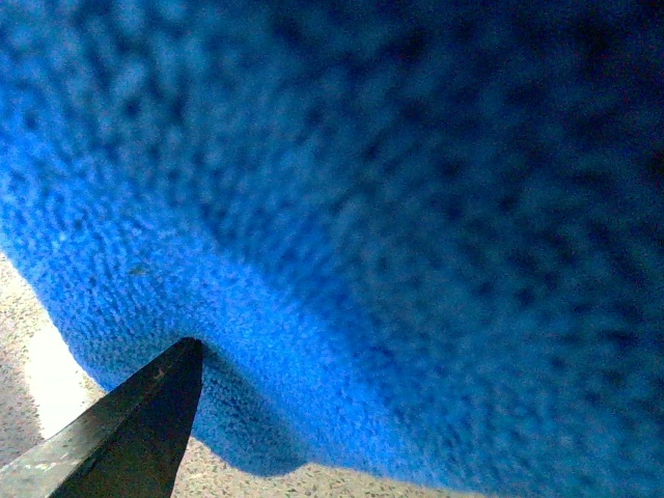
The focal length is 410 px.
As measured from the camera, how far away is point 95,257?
0.244ft

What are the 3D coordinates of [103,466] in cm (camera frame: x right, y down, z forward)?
(-3.6, 3.4, 6.5)

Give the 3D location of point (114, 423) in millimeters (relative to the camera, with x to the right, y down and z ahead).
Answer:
(-36, 28, 68)

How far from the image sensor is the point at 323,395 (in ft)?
0.283

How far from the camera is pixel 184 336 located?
0.092m

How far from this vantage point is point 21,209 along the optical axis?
67 mm

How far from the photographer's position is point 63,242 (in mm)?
72

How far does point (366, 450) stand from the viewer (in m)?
0.092

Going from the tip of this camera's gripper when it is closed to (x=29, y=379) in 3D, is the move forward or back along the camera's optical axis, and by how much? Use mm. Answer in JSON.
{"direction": "forward", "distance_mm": 211}

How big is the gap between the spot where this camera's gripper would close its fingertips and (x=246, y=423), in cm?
4.1

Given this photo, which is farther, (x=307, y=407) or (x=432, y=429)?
(x=307, y=407)

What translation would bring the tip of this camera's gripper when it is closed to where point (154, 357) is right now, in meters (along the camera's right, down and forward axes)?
(-0.051, 0.003, 0.000)

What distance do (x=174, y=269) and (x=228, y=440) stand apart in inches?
2.73

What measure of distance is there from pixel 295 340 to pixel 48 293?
0.182ft

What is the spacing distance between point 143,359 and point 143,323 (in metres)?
0.016

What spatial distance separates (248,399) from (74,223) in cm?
6.1

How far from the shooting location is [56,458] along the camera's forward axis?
61 mm

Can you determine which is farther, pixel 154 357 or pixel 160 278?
pixel 154 357

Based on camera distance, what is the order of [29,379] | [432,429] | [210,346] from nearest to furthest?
[432,429]
[210,346]
[29,379]

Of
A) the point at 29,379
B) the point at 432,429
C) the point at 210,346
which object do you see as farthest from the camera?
the point at 29,379

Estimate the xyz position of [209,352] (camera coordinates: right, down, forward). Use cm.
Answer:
(-2.9, 2.3, 9.6)

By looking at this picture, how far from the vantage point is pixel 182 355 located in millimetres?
85

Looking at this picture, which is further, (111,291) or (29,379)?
(29,379)

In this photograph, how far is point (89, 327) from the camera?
0.309 ft

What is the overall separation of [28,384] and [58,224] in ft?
1.046

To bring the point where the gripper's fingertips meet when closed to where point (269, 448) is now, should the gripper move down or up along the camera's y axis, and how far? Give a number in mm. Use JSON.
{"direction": "down", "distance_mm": 34}
